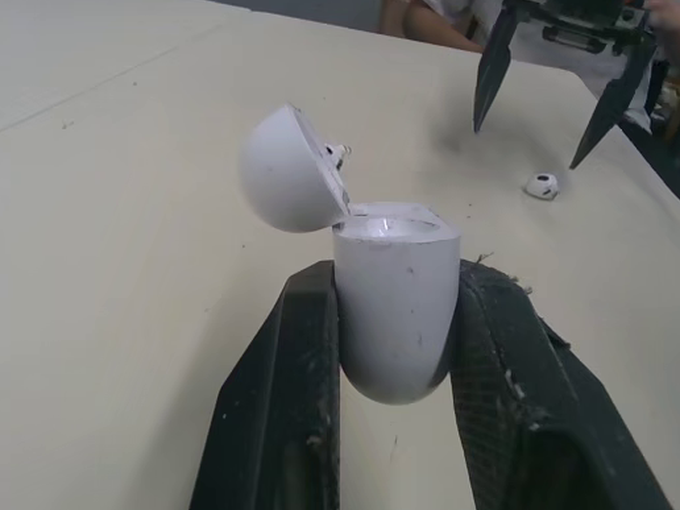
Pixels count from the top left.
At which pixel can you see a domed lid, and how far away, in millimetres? (291, 166), 78 mm
